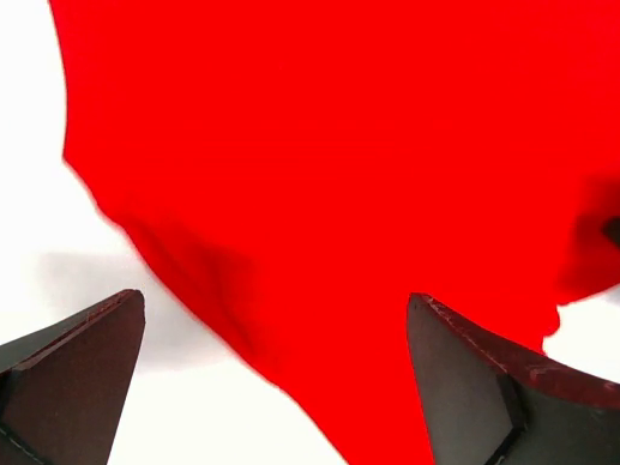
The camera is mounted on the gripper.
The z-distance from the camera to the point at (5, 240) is twenty-three centimetres.
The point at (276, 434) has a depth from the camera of thirty centimetres.
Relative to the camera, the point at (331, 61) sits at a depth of twenty-five centimetres.
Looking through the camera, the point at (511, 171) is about thirty centimetres away.
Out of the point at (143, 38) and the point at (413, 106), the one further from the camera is the point at (413, 106).
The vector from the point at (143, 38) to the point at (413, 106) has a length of fourteen centimetres.
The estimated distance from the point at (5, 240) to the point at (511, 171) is twenty-nine centimetres.
